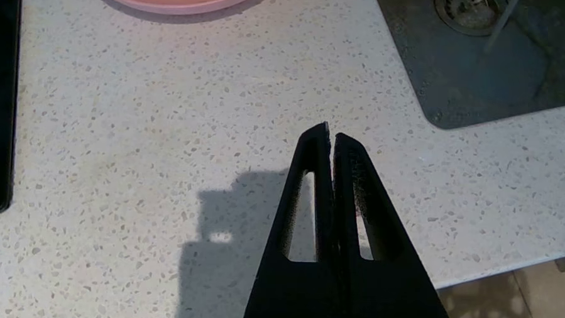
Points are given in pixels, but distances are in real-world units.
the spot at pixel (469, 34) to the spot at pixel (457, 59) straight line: 54 millimetres
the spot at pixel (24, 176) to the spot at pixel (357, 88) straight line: 237 millimetres
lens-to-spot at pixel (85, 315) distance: 240 millimetres
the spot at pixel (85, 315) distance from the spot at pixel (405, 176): 216 millimetres
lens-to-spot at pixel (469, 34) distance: 610 millimetres
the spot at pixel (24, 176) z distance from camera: 272 millimetres
